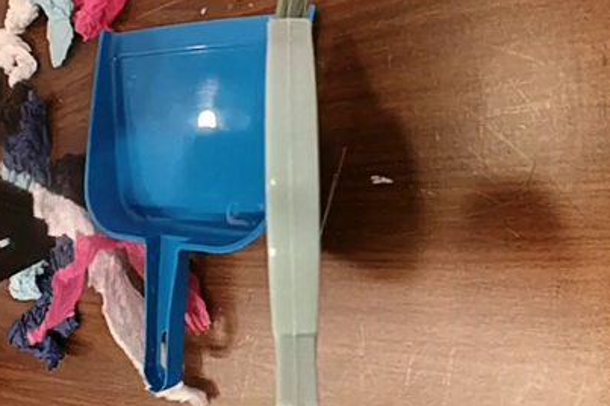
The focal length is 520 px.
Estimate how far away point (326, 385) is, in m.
0.231
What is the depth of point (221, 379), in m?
0.257
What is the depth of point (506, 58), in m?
0.186
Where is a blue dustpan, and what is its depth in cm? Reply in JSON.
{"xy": [176, 155], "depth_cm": 25.7}
